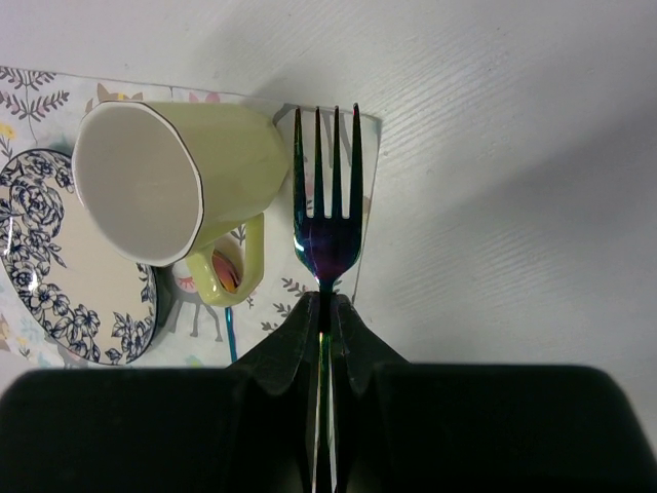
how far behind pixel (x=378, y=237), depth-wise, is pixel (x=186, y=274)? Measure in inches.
3.0 inches.
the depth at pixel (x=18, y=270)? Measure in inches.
16.6 inches.
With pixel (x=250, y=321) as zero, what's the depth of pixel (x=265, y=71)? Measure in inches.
-2.8 inches.
